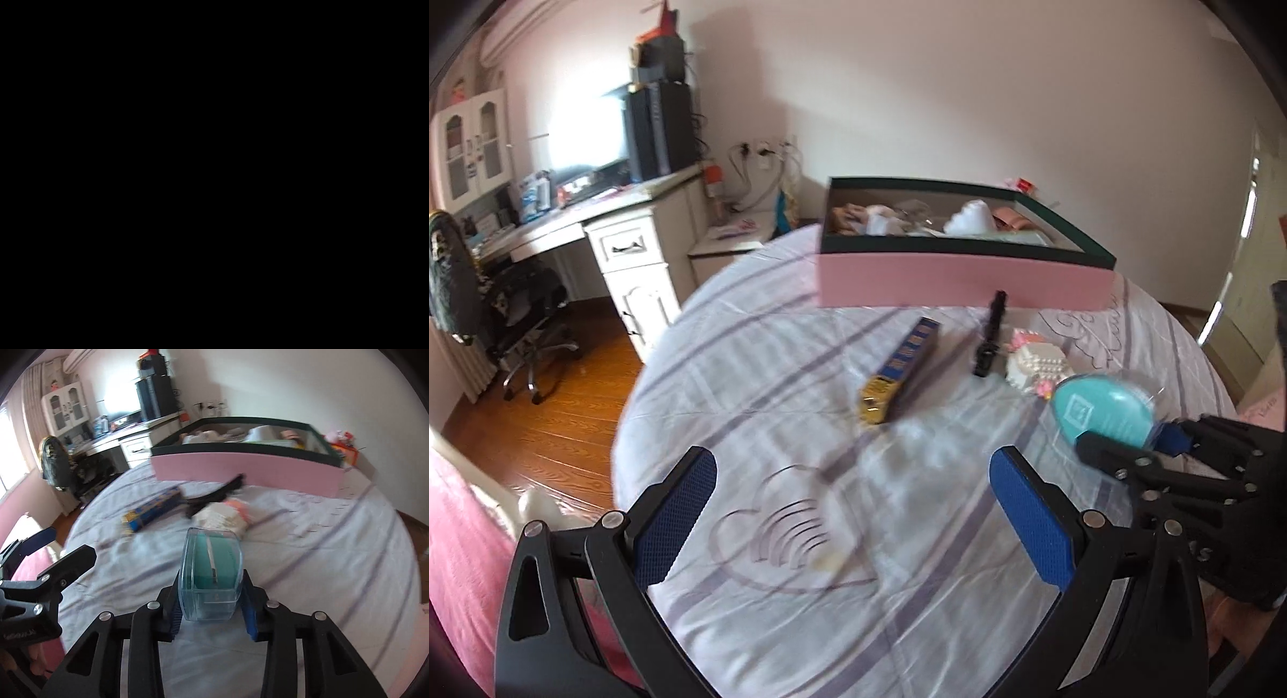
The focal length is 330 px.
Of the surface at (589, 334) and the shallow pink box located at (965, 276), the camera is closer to the shallow pink box located at (965, 276).
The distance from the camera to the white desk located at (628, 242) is 33.7 in.
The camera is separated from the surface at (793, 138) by 45.3 in.
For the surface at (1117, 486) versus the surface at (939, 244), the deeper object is the surface at (939, 244).
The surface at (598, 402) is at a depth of 42.9 in.
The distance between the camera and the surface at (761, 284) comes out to 11.2 in.
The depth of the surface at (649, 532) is 2.4 in.
